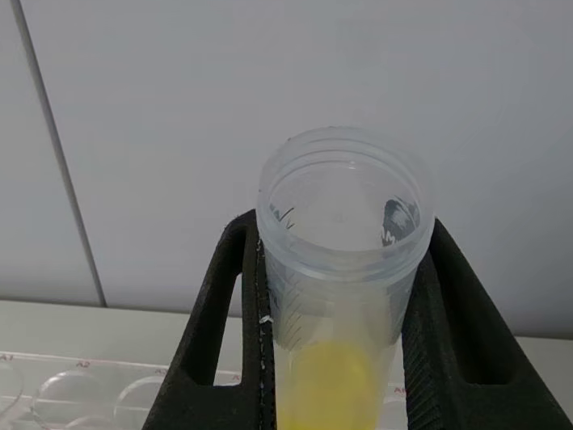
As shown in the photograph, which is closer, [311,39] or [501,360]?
[501,360]

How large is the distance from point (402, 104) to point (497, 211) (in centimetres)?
9.3

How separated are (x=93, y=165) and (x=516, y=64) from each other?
0.777ft

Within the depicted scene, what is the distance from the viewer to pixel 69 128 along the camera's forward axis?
29.8cm

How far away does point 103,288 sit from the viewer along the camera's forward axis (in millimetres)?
371

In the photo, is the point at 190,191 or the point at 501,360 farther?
the point at 190,191

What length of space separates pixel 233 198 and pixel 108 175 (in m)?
0.075

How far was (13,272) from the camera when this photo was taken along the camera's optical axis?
368 mm

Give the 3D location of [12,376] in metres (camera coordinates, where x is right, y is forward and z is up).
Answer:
(-0.166, 0.312, -0.098)

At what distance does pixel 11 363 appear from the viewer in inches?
12.70

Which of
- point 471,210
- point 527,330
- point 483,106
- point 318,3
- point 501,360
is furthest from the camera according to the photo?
point 527,330

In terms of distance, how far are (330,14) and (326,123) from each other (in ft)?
0.184

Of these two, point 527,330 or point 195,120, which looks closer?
point 195,120

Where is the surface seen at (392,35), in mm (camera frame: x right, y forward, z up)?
(51, 259, 86)

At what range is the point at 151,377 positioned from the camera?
0.312 metres

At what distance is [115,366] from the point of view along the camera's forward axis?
0.324 meters

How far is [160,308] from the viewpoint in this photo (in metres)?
0.376

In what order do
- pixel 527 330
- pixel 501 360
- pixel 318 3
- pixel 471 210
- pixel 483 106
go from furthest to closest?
pixel 527 330 > pixel 471 210 > pixel 483 106 > pixel 318 3 > pixel 501 360

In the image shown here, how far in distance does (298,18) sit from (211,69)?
5.1 cm

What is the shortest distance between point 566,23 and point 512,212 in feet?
0.359

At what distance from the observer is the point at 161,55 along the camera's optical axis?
27.0 cm

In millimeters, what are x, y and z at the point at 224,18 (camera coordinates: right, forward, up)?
(-30, 258, 94)

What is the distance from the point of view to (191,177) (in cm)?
31.2
